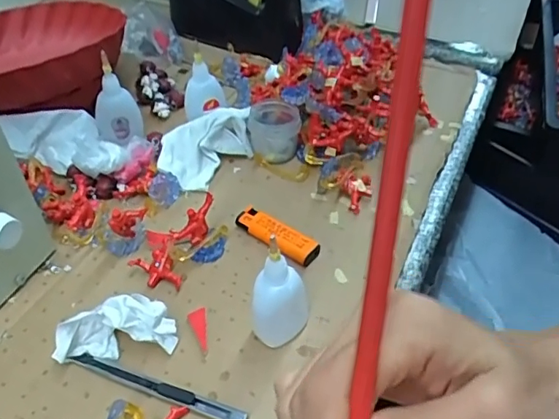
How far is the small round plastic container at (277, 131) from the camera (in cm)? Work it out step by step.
Edge pixels: (274, 99), (274, 163)
True size ≈ 6.7 cm
Size in pixels = 163 − 99 = 64 px
Focal length ≈ 530 px
Distance from the camera = focal length × true size / size in pixels = 530 × 6.7 / 64 = 55.5 cm
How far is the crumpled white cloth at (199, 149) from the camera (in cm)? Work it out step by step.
Edge pixels: (157, 167), (246, 126)
True size ≈ 10.1 cm
Size in pixels = √((246 − 157)² + (167 − 126)²) = 98 px
Distance from the camera = focal length × true size / size in pixels = 530 × 10.1 / 98 = 54.6 cm
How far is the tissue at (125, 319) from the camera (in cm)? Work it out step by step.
Edge pixels: (55, 333), (176, 321)
True size ≈ 9.0 cm
Size in pixels = √((176 − 55)² + (333 − 321)²) = 122 px
Distance from the camera = focal length × true size / size in pixels = 530 × 9.0 / 122 = 39.1 cm
